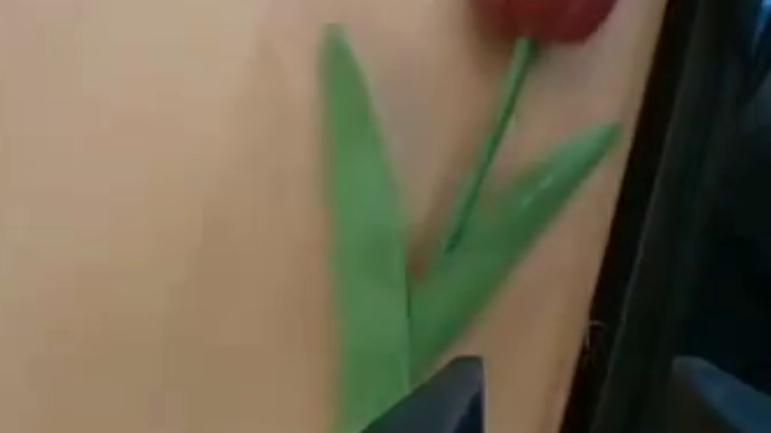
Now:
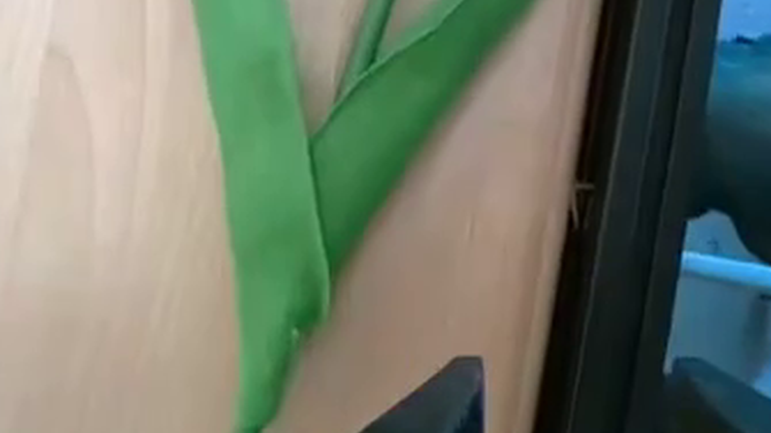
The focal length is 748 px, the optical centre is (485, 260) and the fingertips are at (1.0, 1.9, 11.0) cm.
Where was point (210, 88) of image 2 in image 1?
[337, 261]
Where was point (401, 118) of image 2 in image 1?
[474, 279]
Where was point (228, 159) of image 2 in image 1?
[347, 312]
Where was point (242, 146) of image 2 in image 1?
[355, 296]
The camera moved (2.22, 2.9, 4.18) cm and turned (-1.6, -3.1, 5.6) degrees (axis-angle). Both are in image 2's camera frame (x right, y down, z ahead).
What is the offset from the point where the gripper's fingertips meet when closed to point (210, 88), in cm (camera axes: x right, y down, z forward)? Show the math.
Match in image 1: (337, 261)
Lens distortion: small
Without the rotation = (337, 261) rotated by (1.6, 3.1, -5.6) degrees = (378, 253)
Parallax in x = 378 - 210 = 168 px
Pixels from centre = 378 - 485 = -107 px
Depth = (focal length · move right - pixels from centre · move ahead) / parallax = (748 · 2.22 - (-107) · 4.18) / 168 = (1660.56 - (-447.26)) / 168 = 2107.82 / 168 = 12.5 cm
Right of the camera = (x - centre x) · depth / focal length = (210 - 485) · 12.5 / 748 = -4.6 cm
Down from the camera = (y - centre y) · depth / focal length = (88 - 260) · 12.5 / 748 = -2.9 cm
From the fingertips = (right, down, depth) - fingertips = (-4.6, -2.9, 12.5) - (1.0, 1.9, 11.0) = (-5.6, -4.8, 1.5) cm
Would closing now pinch that exact spot? no
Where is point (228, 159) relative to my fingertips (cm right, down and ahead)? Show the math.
Match in image 1: (347, 312)
Lens distortion: small
Without the rotation = (347, 312) rotated by (1.6, 3.1, -5.6) degrees = (393, 302)
Parallax in x = 393 - 228 = 165 px
Pixels from centre = 393 - 485 = -92 px
Depth = (focal length · move right - pixels from centre · move ahead) / parallax = (748 · 2.22 - (-92) · 4.18) / 165 = (1660.56 - (-384.56)) / 165 = 2045.12 / 165 = 12.4 cm
Right of the camera = (x - centre x) · depth / focal length = (228 - 485) · 12.4 / 748 = -4.3 cm
Down from the camera = (y - centre y) · depth / focal length = (159 - 260) · 12.4 / 748 = -1.7 cm
From the fingertips = (right, down, depth) - fingertips = (-4.3, -1.7, 12.4) - (1.0, 1.9, 11.0) = (-5.3, -3.6, 1.4) cm
Would closing now pinch that exact spot? no
